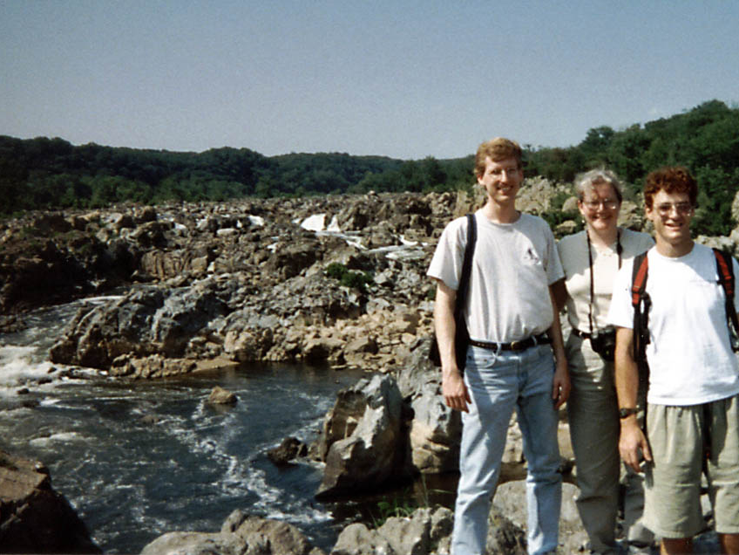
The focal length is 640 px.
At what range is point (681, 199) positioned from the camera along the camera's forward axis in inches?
96.1

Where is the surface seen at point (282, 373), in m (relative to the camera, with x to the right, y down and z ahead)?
(-2.12, 2.35, 15.59)

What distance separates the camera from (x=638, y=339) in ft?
8.11

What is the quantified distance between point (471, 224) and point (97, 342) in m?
16.1

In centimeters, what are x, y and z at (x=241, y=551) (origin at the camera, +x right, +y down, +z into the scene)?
(-64, 138, 322)

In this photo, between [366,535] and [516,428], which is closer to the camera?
[366,535]

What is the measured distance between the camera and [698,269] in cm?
242

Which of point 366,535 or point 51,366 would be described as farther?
point 51,366

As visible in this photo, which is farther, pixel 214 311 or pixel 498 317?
pixel 214 311

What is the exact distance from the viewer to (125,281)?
27.3 meters

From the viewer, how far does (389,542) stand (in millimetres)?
3693

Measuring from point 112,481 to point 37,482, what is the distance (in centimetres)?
392

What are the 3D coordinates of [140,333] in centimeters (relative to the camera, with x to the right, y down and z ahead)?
(-612, 150, 1705)

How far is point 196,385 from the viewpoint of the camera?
1501cm

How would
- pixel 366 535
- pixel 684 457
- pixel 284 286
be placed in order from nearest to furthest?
1. pixel 684 457
2. pixel 366 535
3. pixel 284 286

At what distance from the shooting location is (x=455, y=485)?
8.48 m

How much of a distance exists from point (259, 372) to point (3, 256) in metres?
12.4

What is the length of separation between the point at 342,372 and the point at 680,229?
13450 mm

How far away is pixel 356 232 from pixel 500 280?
32.9 meters

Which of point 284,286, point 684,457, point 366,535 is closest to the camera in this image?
point 684,457

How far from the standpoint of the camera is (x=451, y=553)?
110 inches

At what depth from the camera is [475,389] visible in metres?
2.72

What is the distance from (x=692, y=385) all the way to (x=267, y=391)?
1246 cm
